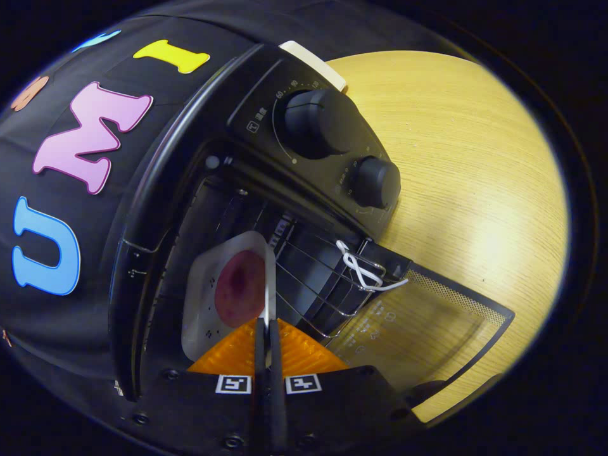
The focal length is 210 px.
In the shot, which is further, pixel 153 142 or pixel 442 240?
pixel 153 142

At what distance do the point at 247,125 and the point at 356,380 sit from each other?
11.8cm

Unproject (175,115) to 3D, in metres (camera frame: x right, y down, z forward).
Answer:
(-0.366, -0.405, 0.451)

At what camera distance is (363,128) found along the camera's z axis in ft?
0.350

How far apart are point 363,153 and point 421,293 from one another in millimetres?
140

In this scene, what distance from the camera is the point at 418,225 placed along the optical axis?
180mm

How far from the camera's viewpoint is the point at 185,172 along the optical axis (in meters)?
0.061

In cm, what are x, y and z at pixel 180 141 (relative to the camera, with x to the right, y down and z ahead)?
(-4.0, -3.5, 5.6)

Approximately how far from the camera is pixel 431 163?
18.5cm

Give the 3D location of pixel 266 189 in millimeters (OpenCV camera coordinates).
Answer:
(-16, -19, 87)

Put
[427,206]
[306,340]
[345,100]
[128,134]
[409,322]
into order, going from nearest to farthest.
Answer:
[345,100]
[306,340]
[409,322]
[427,206]
[128,134]

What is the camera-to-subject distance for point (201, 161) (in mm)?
63

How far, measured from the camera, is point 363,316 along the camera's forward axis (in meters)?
0.179

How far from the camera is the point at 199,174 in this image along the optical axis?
0.214 feet

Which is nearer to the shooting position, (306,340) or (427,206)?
(306,340)

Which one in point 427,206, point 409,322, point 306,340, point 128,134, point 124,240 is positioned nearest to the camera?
point 124,240

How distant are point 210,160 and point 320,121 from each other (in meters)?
0.045

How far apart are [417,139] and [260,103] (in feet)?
0.716

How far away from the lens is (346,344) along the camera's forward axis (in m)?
0.176

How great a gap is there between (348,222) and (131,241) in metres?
0.119

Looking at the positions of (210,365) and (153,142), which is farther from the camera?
(153,142)

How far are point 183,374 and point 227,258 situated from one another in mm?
162

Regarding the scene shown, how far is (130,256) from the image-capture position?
0.057 metres
